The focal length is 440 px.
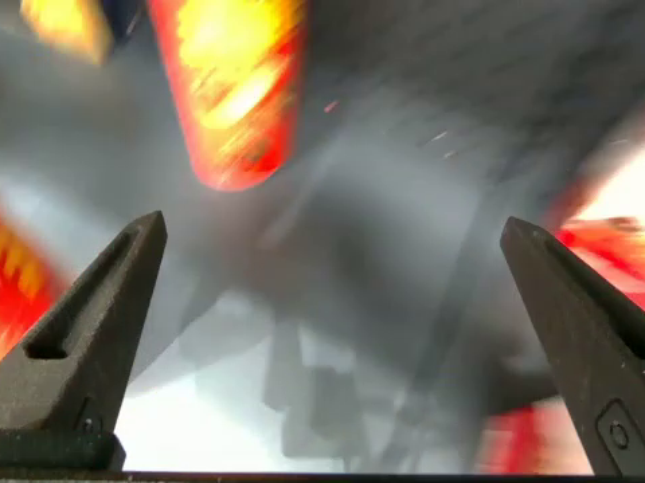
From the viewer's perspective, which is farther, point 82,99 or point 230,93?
point 82,99

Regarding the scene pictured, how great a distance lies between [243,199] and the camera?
0.325m

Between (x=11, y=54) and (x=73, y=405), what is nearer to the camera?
(x=73, y=405)

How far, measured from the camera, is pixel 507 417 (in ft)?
0.837

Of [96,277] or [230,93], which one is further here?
[230,93]

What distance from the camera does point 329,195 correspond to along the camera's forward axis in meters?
0.334

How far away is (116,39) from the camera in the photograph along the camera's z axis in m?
0.368

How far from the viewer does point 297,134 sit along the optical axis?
1.183 ft

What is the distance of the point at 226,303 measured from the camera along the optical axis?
282 mm

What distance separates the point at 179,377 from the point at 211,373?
0.061 ft

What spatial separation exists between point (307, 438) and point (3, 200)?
0.271 metres

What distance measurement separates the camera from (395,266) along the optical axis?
30.7 cm

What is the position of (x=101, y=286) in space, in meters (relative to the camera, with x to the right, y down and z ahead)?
(-0.045, 0.009, 0.089)

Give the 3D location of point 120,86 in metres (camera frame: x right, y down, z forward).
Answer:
(-0.175, -0.135, 0.375)

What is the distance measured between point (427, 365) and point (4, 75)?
0.422 m

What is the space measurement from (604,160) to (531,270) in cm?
19.9

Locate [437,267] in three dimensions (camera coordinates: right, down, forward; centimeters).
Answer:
(8.0, 1.8, 30.9)

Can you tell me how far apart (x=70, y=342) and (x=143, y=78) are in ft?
1.184

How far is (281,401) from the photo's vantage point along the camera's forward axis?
25.4 cm

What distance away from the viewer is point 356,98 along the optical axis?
0.331 metres

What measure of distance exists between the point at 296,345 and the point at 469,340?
110 millimetres

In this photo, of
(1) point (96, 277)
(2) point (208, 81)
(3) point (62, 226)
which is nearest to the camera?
(1) point (96, 277)

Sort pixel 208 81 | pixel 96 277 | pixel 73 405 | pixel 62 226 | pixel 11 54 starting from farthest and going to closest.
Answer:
pixel 11 54 > pixel 62 226 > pixel 208 81 > pixel 96 277 > pixel 73 405
